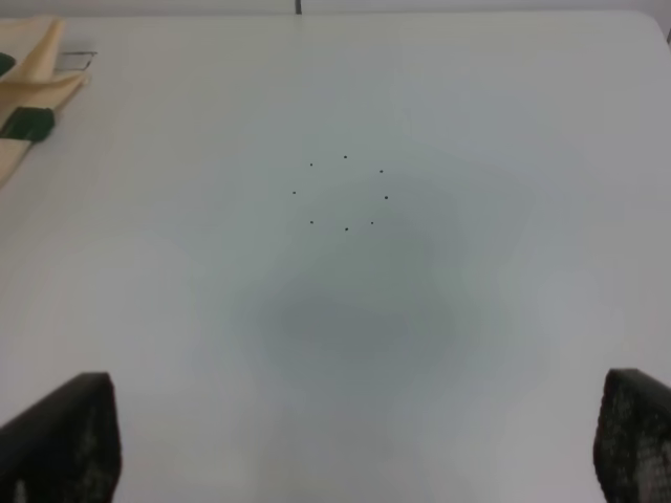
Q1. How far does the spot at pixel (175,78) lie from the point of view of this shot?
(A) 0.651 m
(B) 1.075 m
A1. A

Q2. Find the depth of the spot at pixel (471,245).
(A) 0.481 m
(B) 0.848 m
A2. A

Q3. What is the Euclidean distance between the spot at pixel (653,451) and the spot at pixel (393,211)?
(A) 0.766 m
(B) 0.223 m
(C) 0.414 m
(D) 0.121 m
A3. C

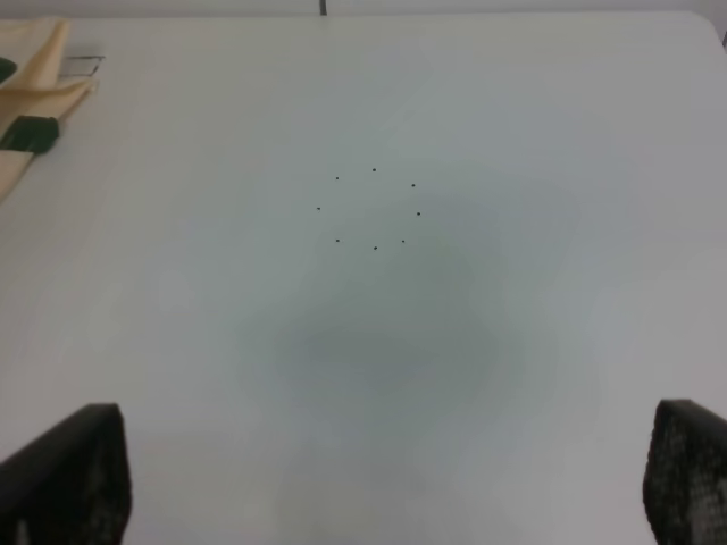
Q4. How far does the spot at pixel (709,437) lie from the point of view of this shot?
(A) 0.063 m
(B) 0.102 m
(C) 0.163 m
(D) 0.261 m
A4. B

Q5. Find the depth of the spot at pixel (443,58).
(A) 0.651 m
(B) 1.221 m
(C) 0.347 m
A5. A

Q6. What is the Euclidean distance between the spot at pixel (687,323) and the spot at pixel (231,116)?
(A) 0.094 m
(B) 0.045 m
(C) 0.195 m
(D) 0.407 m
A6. D

